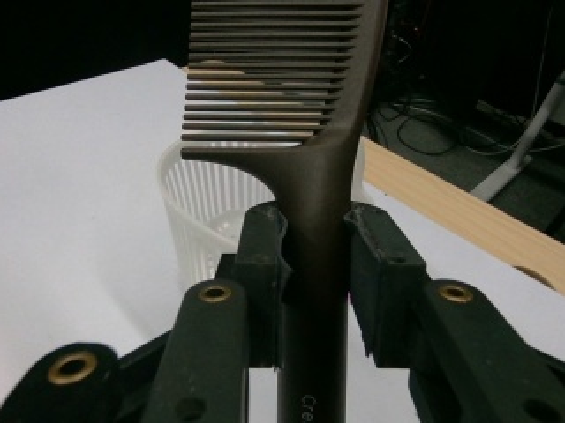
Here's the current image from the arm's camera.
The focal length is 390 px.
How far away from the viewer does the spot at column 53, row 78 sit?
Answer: about 63.8 cm
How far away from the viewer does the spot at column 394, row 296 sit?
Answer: about 7.1 cm
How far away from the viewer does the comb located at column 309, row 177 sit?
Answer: about 8.4 cm
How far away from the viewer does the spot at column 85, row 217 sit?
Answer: about 33.1 cm
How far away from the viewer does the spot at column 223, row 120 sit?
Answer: about 9.0 cm
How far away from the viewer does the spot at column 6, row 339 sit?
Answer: about 24.8 cm
